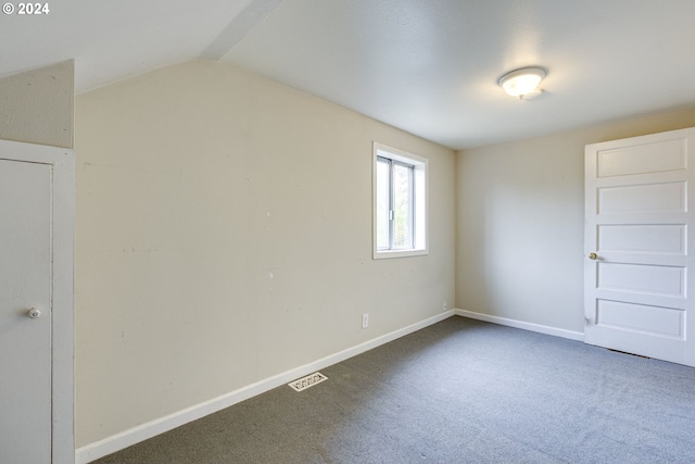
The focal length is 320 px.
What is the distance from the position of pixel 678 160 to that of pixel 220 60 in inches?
155

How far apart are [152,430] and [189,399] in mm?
226

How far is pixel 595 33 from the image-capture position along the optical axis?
5.69 feet

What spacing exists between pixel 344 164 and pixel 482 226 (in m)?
2.32

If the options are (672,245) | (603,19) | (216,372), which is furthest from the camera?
(672,245)

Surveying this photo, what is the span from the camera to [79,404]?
1602mm

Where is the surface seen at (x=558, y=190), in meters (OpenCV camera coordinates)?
(2.41, -0.47, 3.63)

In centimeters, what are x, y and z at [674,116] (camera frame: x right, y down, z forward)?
(309, -109, 300)

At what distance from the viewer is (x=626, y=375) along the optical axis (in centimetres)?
264

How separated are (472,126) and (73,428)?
12.2 feet

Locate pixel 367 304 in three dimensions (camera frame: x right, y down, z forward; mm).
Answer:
(198, 716, 3131)

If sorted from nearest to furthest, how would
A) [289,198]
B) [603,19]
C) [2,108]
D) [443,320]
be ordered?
[2,108], [603,19], [289,198], [443,320]

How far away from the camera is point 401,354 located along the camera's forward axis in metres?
3.04

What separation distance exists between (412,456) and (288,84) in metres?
2.54

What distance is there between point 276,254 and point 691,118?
393 centimetres

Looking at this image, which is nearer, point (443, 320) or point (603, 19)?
point (603, 19)

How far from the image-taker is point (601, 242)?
3285 mm

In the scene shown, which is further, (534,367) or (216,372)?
(534,367)

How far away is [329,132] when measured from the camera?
2768 mm

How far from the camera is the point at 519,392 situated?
92.4 inches

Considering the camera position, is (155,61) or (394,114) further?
(394,114)

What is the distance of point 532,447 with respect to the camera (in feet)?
5.78

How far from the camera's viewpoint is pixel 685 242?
286cm
